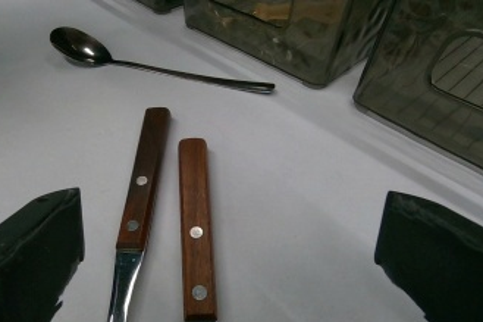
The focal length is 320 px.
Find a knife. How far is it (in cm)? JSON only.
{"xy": [132, 237], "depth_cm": 14.3}
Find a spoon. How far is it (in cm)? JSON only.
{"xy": [74, 43], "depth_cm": 25.3}
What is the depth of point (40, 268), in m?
0.064
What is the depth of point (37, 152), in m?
0.195
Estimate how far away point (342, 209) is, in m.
0.157
